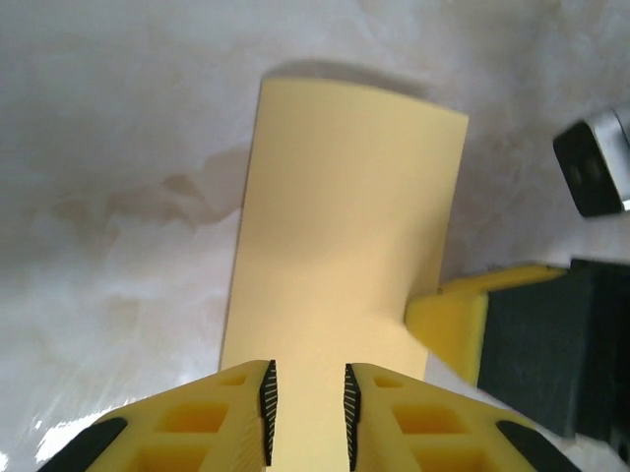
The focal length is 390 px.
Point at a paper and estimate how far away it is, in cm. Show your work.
Pixel: (355, 162)
Edge pixels: (235, 265), (410, 293)
Size in the image = √((410 - 235)² + (293 - 265)²) = 177 px
Real size ≈ 8.0 cm
Depth = focal length × real size / size in the image = 390 × 8.0 / 177 = 17.6 cm
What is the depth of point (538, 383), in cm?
13.3
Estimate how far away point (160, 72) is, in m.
0.136
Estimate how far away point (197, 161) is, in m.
0.144
